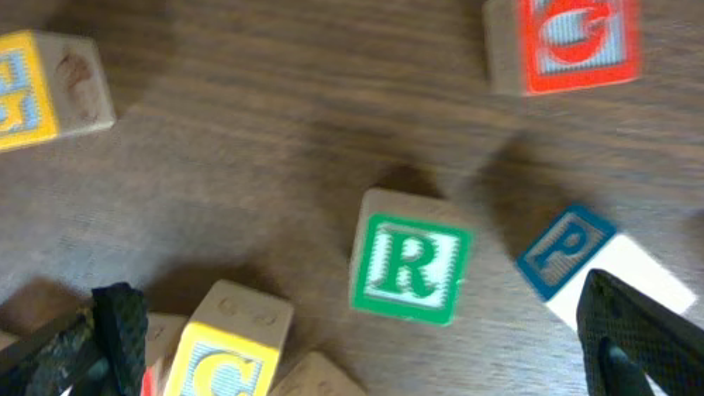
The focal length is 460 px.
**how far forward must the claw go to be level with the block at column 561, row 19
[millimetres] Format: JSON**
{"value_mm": 50}

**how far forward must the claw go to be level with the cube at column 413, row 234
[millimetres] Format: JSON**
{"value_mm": 35}

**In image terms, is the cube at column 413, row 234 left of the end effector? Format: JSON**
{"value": false}

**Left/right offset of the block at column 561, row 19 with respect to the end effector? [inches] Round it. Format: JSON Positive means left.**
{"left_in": -2}

